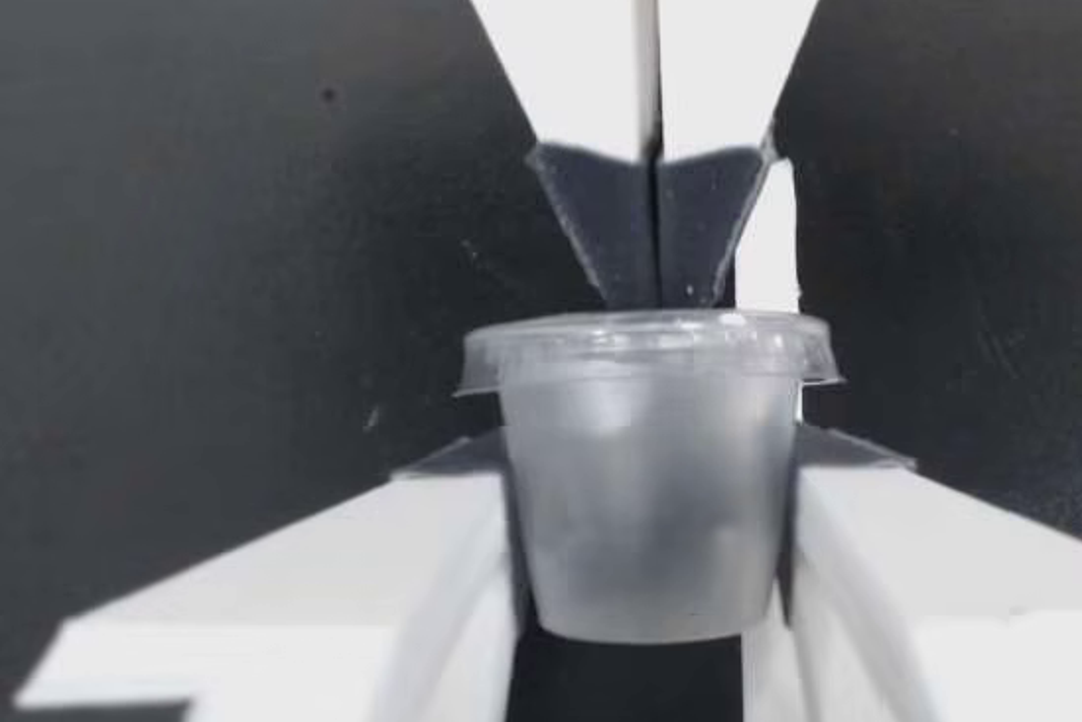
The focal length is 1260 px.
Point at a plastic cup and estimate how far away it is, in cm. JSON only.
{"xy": [651, 423], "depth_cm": 10.5}
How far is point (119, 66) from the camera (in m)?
0.188
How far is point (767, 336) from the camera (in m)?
0.108
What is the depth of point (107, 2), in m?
0.193
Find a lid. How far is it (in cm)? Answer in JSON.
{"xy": [576, 346], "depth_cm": 10.5}
